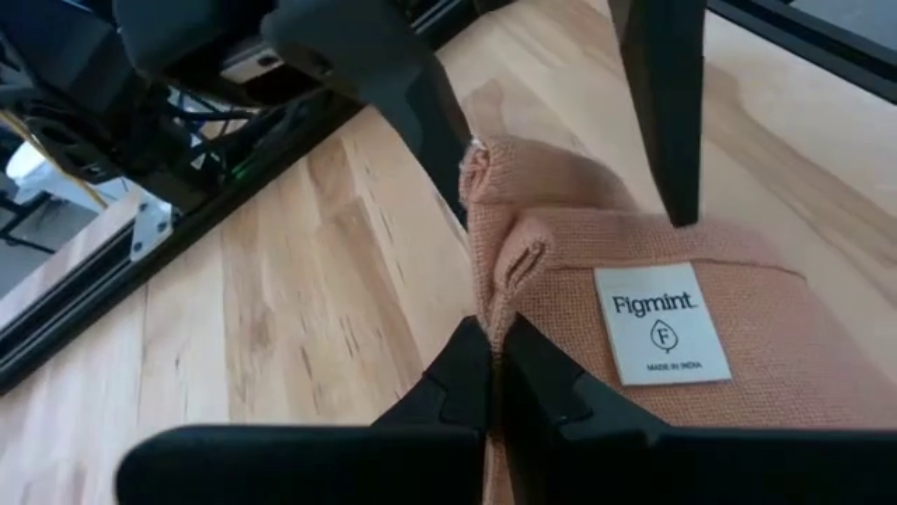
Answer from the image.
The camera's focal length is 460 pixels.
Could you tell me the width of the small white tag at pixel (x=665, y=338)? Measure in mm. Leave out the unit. 24
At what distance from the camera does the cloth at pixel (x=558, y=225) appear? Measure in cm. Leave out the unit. 11.6
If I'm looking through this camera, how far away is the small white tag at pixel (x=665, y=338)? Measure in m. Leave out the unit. 0.105
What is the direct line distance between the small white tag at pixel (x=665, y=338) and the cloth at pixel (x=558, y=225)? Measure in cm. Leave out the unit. 3.7
